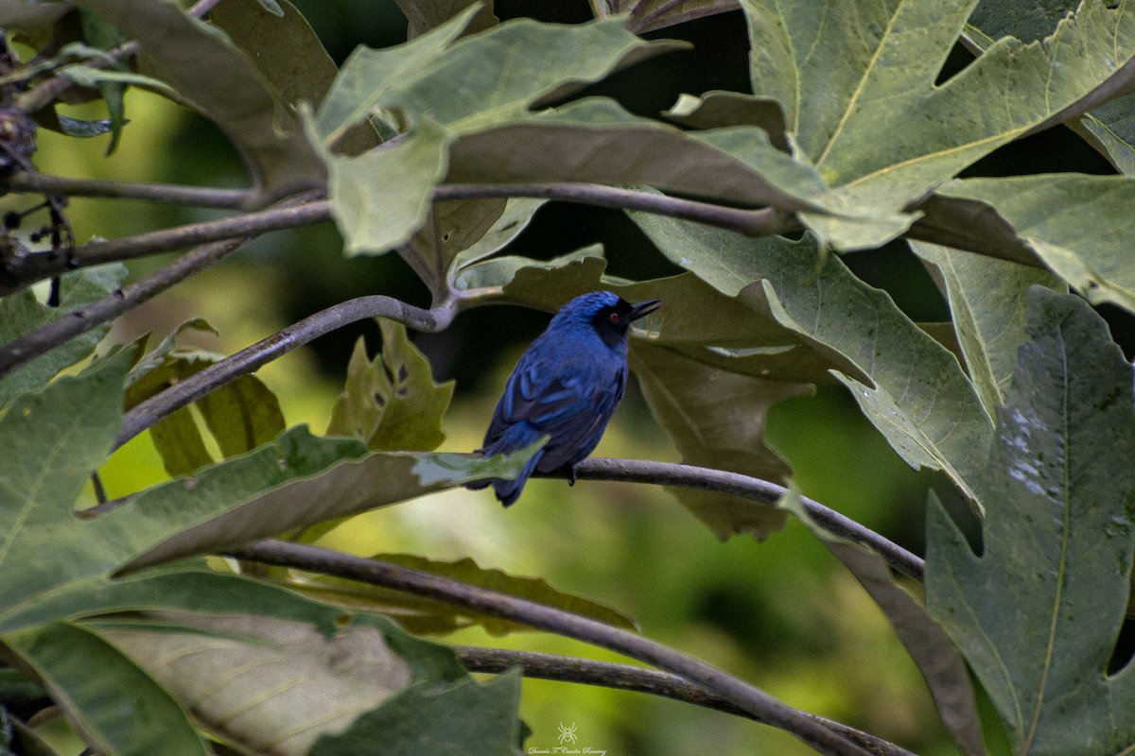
- To grasp the thin tree branch at pixel (x=744, y=492), what opening width is needed?
- roughly 1.0 cm
- distance from the thin tree branch at pixel (x=744, y=492) to the large lobed green leaf at pixel (x=846, y=333)?
- roughly 12.2 cm
- From where this photo was taken, how far away is the large lobed green leaf at pixel (x=846, y=333)?
- roughly 74.2 cm
- Estimate how far from the lens the thin tree branch at pixel (x=744, y=492) is.
- roughly 68.6 cm
